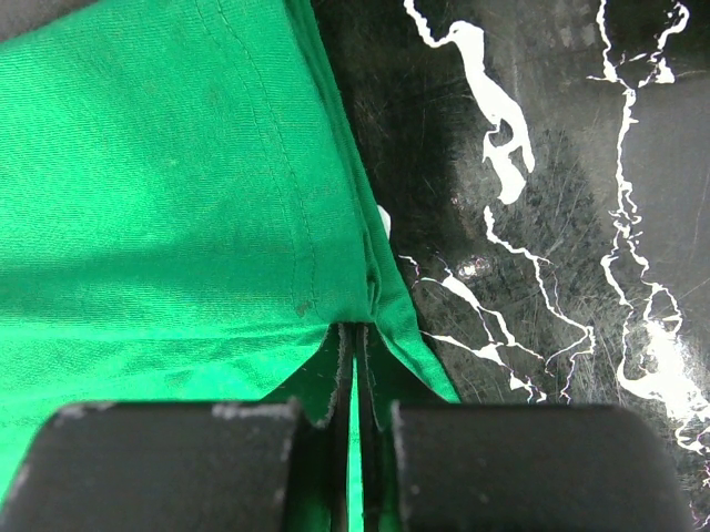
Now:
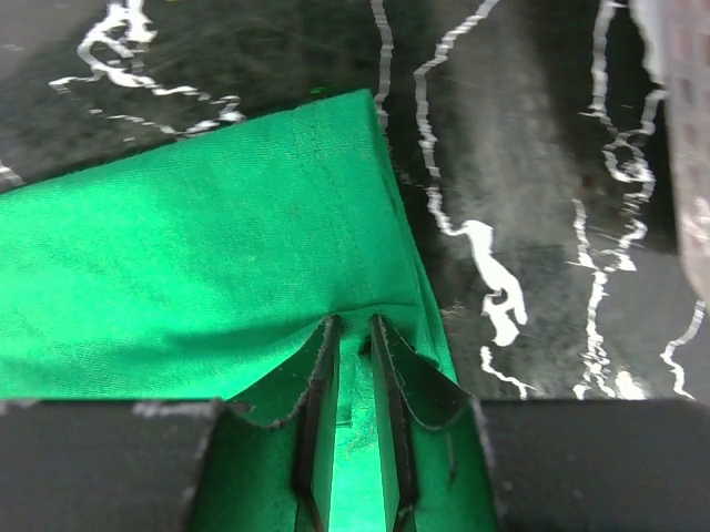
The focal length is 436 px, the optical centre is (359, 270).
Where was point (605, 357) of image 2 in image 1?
[635, 213]
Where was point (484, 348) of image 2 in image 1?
[487, 209]
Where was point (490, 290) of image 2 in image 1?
[490, 126]
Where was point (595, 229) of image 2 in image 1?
[616, 22]
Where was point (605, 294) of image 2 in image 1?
[633, 121]
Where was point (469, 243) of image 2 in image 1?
[458, 57]
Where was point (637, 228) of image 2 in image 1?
[676, 16]
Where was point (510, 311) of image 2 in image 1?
[515, 154]
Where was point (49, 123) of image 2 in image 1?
out of view
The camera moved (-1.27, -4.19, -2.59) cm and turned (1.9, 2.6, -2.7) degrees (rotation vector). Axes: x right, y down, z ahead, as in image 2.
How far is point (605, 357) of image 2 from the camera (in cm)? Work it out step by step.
In image 1: (635, 213)
Lens distortion: small
With the camera's turn undone = (635, 213) rotated by (-1.9, -2.6, 2.7) degrees = (609, 241)
Shift in y = 241 - 357 = -116 px
Pixels from centre = 241 - 270 = -29 px
Depth = (focal length × move down - pixels from centre × move ahead) / shift = (436 × (-4.19) - (-29) × (-2.59)) / (-116) = (-1826.84 - 75.11) / (-116) = -1901.95 / (-116) = 16.4 cm
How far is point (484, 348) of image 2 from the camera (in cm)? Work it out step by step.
In image 1: (487, 209)
Lens distortion: small
With the camera's turn undone = (487, 209) rotated by (-1.9, -2.6, 2.7) degrees = (468, 230)
Shift in y = 230 - 348 = -118 px
Pixels from centre = 230 - 270 = -40 px
Depth = (focal length × move down - pixels from centre × move ahead) / shift = (436 × (-4.19) - (-40) × (-2.59)) / (-118) = (-1826.84 - 103.6) / (-118) = -1930.44 / (-118) = 16.4 cm
